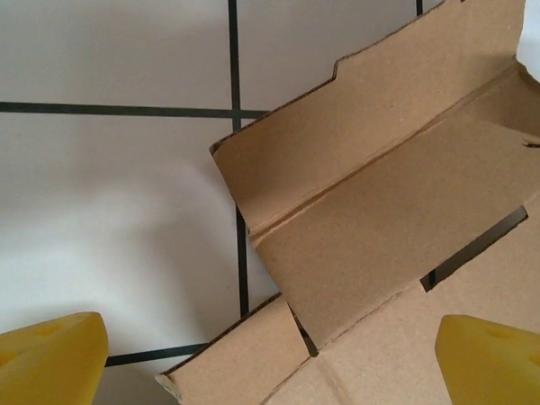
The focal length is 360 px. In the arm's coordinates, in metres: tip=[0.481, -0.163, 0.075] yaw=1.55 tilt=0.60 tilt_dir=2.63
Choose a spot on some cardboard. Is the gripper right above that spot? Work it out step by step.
Cardboard: pixel (363, 185)
Spot straight below the gripper: (225, 288)
Error right in the image ≈ 0.067 m
Error up in the image ≈ 0.047 m
Image right, in the arm's axes = (cos(yaw), sin(yaw)) = (cos(1.55), sin(1.55)) = (0.021, 1.000)
Image up, in the arm's axes = (-sin(yaw), cos(yaw)) = (-1.000, 0.021)
Move = error right × image right + error up × image up = 0.067 × (0.021, 1.000) + 0.047 × (-1.000, 0.021) = (-0.046, 0.068) m
Goal = tip + move = (0.481, -0.163) + (-0.046, 0.068) = (0.435, -0.095) m
Distance to move = √((-0.046)² + 0.068²) = 0.082 m
Lined up (within 0.02 m)? 0.082 ≥ 0.02, so no
